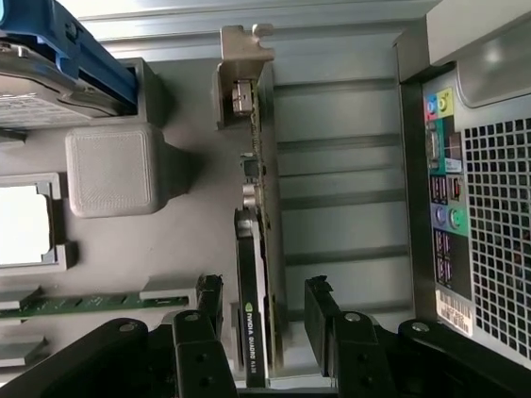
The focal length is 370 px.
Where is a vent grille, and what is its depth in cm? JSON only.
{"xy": [508, 229], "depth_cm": 18.0}
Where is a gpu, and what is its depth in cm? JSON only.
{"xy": [254, 182], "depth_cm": 18.4}
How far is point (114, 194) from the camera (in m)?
0.113
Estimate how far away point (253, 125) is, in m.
0.182
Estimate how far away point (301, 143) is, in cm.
26.0
